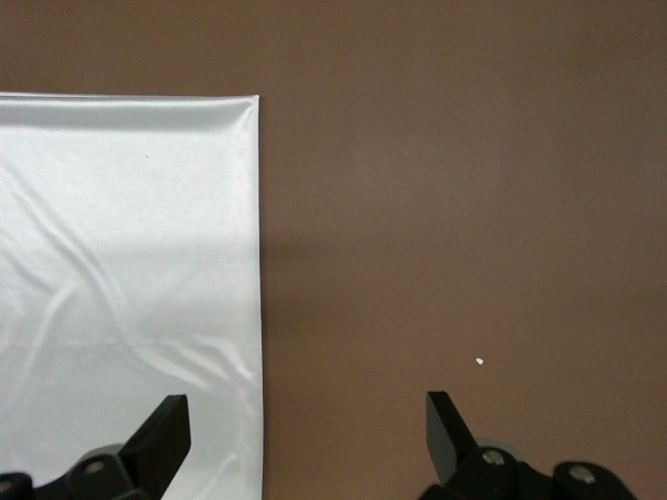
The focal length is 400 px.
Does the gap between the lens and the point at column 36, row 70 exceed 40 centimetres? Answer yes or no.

Yes.

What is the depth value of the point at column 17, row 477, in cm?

About 9.9 centimetres.

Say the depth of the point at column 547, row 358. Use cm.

About 56.1 centimetres.

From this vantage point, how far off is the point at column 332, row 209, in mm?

About 539 millimetres.

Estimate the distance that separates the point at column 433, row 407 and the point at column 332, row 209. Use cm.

About 41.6 centimetres.

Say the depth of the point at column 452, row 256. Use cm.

About 54.5 centimetres.

